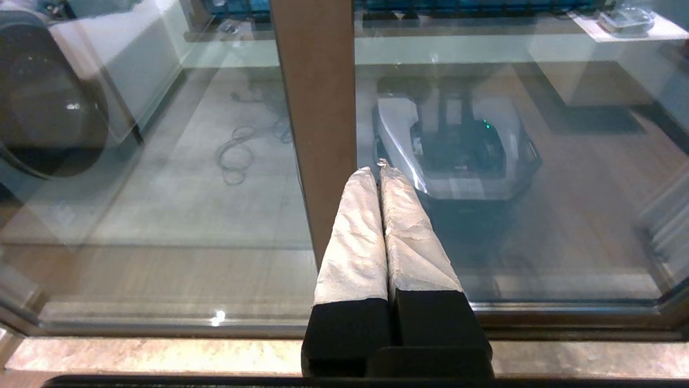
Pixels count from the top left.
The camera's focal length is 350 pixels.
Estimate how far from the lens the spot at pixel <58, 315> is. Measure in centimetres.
68.8 cm
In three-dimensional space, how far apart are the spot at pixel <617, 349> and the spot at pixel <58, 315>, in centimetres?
106.4 cm
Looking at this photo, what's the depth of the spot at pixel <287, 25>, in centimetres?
17.3 cm
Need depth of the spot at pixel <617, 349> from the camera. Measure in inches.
25.0 in
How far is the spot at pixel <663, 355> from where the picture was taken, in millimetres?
621 mm
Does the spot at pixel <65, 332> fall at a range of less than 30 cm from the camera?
no
